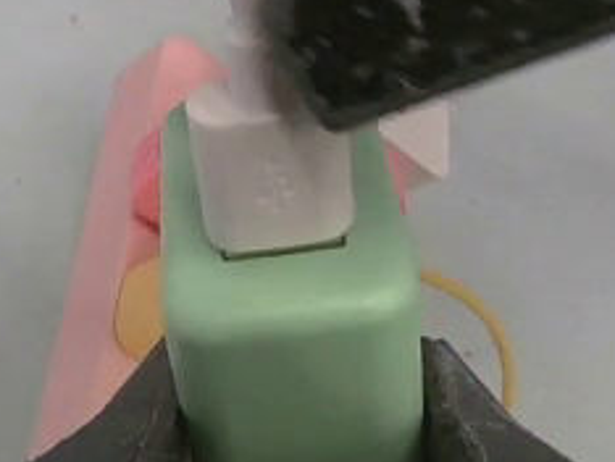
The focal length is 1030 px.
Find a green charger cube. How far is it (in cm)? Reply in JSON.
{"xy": [295, 347], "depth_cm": 10.9}
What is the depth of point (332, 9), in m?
0.082
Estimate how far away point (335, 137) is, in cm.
10.6
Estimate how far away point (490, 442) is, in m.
0.102
